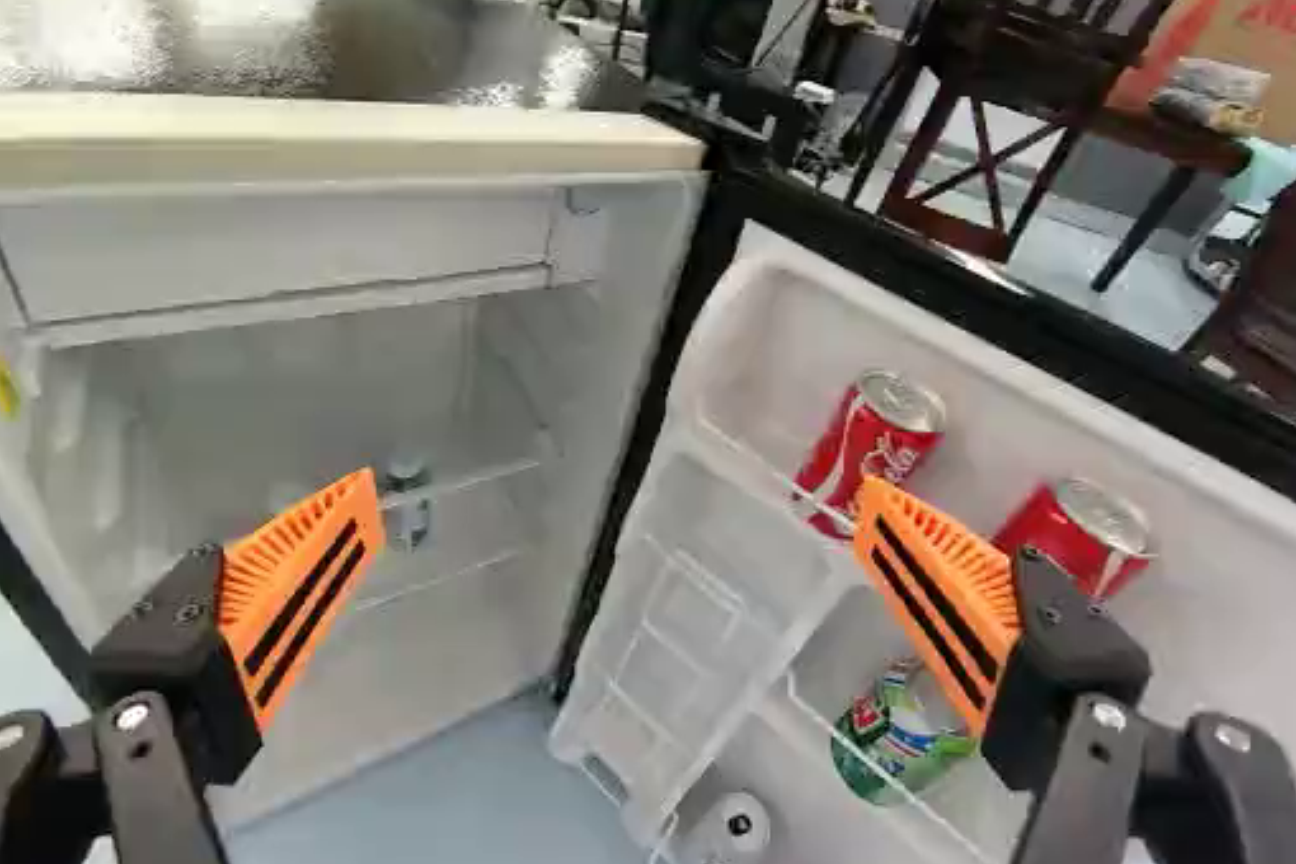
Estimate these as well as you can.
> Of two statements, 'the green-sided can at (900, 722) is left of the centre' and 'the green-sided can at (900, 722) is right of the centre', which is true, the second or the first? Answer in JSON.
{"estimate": "the second"}
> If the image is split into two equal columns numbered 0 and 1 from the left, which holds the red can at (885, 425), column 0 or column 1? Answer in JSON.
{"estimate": "column 1"}
